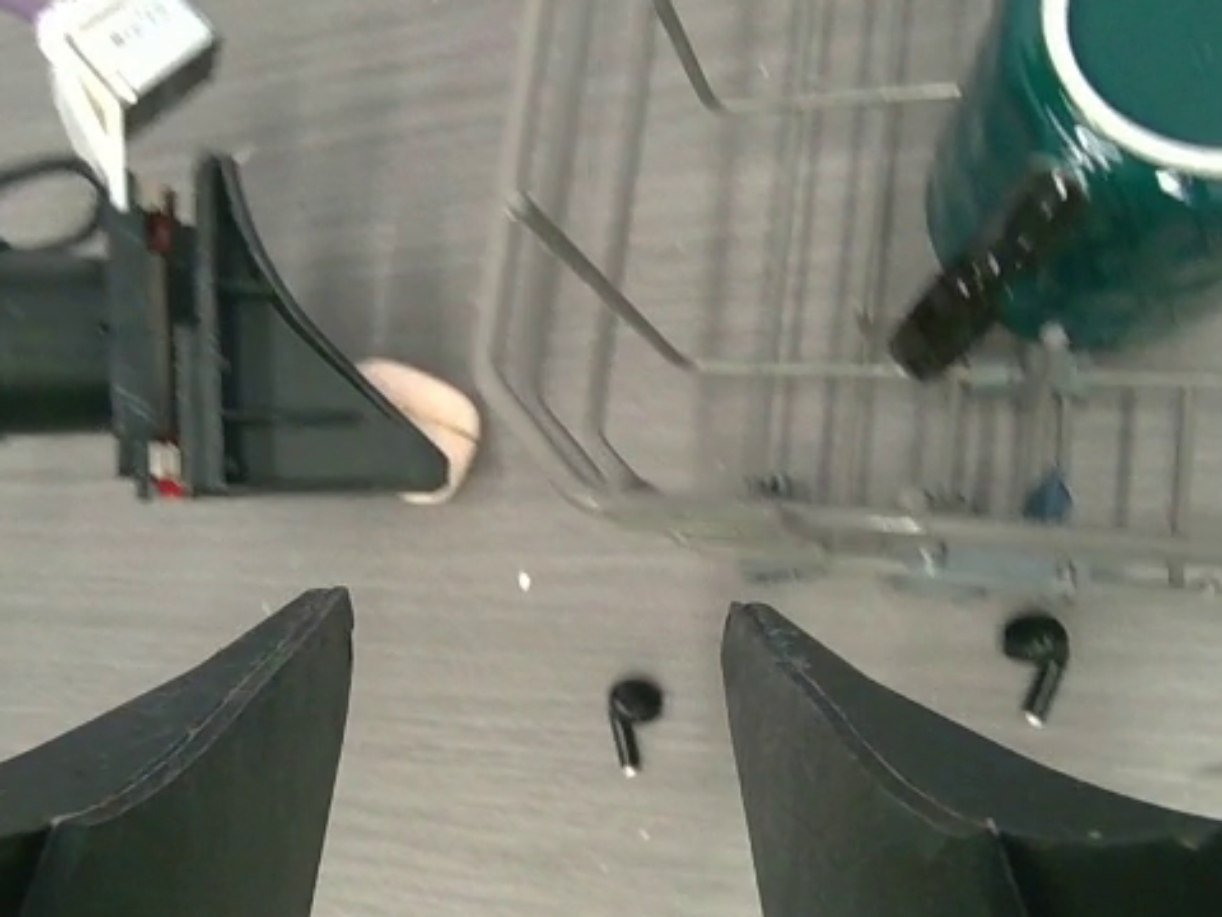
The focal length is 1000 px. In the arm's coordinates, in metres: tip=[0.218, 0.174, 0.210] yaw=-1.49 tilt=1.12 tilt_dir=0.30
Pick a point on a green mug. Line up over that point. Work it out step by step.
Green mug: at (1154, 131)
Where the gripper would land: (786, 672)
Offset right in the picture ≈ 0.099 m
Offset up in the picture ≈ 0.098 m
Picture right, in the arm's axes = (cos(yaw), sin(yaw)) = (cos(-1.49), sin(-1.49)) = (0.081, -0.997)
Picture up, in the arm's axes = (-sin(yaw), cos(yaw)) = (0.997, 0.081)
Move = offset right · picture right + offset up · picture up = 0.099 · (0.081, -0.997) + 0.098 · (0.997, 0.081) = (0.106, -0.091) m
New position = tip + move = (0.218, 0.174) + (0.106, -0.091) = (0.324, 0.083) m
Distance to move = √(0.106² + (-0.091)²) = 0.140 m
Lined up before the move (within 0.02 m)? 0.140 ≥ 0.02, so no
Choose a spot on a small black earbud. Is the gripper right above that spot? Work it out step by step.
Small black earbud: at (1037, 640)
Where the gripper would land: (786, 672)
Offset right in the picture ≈ 0.074 m
Offset up in the picture ≈ 0.008 m
Picture right, in the arm's axes = (cos(yaw), sin(yaw)) = (cos(-1.49), sin(-1.49)) = (0.081, -0.997)
Picture up, in the arm's axes = (-sin(yaw), cos(yaw)) = (0.997, 0.081)
Move = offset right · picture right + offset up · picture up = 0.074 · (0.081, -0.997) + 0.008 · (0.997, 0.081) = (0.014, -0.073) m
New position = tip + move = (0.218, 0.174) + (0.014, -0.073) = (0.232, 0.101) m
Distance to move = √(0.014² + (-0.073)²) = 0.074 m
Lined up (within 0.02 m)? 0.074 ≥ 0.02, so no
